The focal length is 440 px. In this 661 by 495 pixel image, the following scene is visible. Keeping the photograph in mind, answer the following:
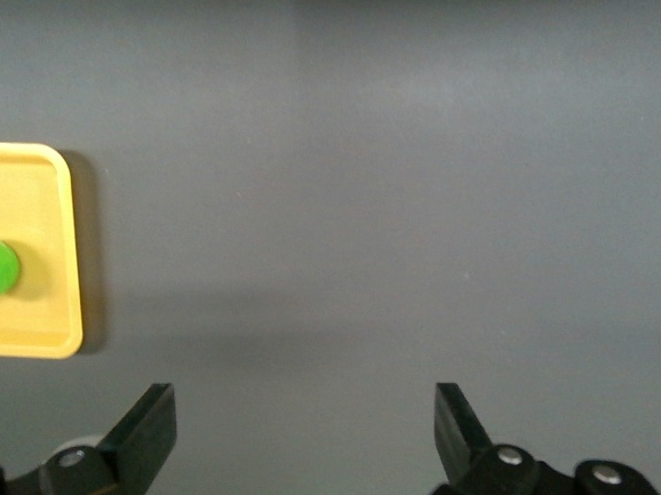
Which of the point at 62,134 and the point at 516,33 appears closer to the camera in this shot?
the point at 516,33

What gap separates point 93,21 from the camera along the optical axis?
1.646 ft

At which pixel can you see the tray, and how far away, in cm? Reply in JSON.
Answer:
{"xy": [26, 194], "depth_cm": 54.3}

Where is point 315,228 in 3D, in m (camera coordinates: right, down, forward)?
(-0.019, -0.024, 0.536)

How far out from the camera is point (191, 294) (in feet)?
1.834

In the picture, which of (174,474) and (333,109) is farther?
(174,474)

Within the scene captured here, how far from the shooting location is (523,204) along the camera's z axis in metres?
0.521

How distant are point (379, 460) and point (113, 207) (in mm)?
475

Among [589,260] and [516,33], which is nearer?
[516,33]

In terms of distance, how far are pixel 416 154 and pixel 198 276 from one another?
30.5cm

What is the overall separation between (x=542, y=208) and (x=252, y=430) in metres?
0.464

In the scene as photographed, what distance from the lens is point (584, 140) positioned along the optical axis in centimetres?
50.4

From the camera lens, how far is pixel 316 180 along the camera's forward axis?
0.525m

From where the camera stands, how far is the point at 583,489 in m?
0.094

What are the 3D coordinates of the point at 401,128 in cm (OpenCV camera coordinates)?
(8.2, -13.7, 51.0)

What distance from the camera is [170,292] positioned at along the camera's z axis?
22.04 inches

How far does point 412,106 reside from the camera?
0.505m

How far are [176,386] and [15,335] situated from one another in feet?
0.727
